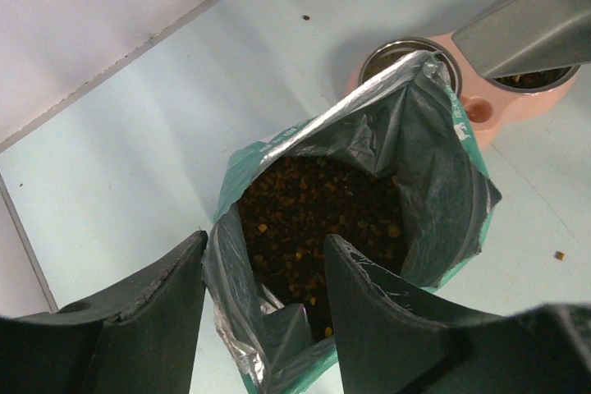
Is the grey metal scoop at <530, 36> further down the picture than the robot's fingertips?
No.
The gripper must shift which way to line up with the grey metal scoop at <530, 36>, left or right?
Right.
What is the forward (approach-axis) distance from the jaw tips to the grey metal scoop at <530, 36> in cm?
15.7 cm.
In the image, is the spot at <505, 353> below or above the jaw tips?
Below.
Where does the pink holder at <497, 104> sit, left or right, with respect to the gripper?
Right.
